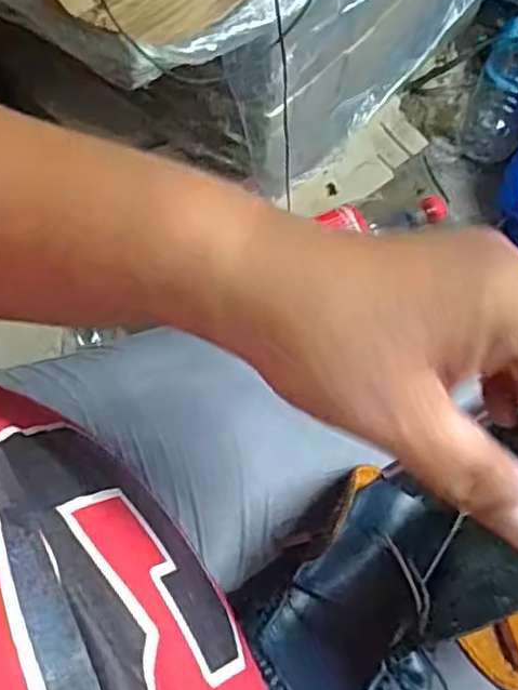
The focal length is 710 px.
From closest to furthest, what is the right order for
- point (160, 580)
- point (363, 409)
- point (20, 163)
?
point (363, 409) → point (20, 163) → point (160, 580)

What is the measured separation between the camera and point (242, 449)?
0.351 meters

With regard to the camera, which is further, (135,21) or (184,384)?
(135,21)

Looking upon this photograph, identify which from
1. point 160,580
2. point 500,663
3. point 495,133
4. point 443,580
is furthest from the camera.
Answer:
point 495,133

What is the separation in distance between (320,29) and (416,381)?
1.335 ft

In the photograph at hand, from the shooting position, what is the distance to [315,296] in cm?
19.9

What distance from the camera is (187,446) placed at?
1.149 feet

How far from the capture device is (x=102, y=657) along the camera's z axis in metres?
0.199

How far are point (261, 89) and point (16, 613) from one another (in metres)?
0.424

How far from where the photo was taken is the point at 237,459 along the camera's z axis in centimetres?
35.0

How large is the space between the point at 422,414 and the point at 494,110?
0.785 metres

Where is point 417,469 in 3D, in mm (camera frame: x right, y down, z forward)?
(44, 35, 202)

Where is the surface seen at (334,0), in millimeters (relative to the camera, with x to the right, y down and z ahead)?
(53, -240, 489)

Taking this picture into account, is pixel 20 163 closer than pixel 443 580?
Yes

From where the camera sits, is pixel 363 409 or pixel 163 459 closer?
pixel 363 409

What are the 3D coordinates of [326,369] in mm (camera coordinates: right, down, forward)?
(18, 7, 198)

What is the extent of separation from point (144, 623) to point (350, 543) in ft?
0.554

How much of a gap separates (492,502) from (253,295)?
0.089m

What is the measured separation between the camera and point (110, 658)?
0.660ft

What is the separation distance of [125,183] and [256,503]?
19.1 cm

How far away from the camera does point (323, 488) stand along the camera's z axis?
1.196ft

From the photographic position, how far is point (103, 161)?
0.220 metres

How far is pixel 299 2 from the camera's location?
456mm
